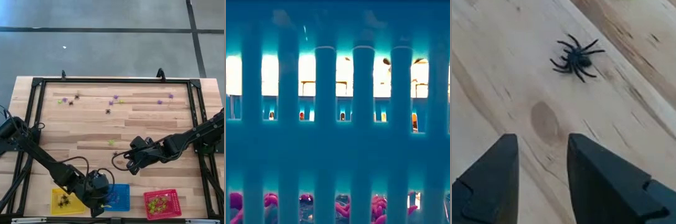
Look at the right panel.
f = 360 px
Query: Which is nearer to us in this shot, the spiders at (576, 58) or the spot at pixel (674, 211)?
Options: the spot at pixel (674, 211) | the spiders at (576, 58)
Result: the spot at pixel (674, 211)
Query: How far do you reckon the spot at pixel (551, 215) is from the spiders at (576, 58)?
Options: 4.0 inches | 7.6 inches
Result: 4.0 inches
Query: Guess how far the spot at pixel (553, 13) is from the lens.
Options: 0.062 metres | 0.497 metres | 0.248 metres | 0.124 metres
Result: 0.248 metres
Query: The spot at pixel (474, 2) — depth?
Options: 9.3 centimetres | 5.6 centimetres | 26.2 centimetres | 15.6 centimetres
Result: 26.2 centimetres
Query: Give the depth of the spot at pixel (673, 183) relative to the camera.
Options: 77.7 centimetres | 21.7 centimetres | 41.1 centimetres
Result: 21.7 centimetres
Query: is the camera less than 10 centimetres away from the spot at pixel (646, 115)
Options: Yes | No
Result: No
